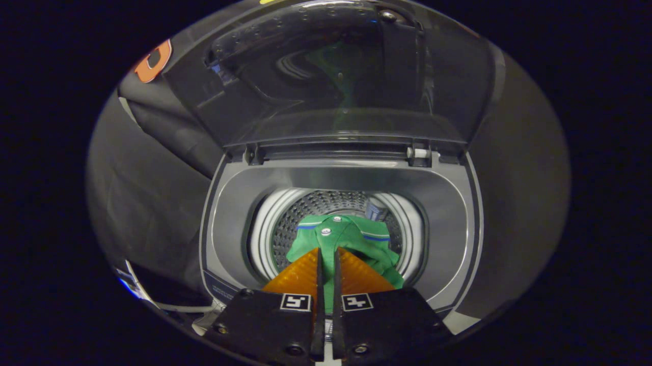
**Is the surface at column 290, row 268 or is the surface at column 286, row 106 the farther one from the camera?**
The surface at column 286, row 106.

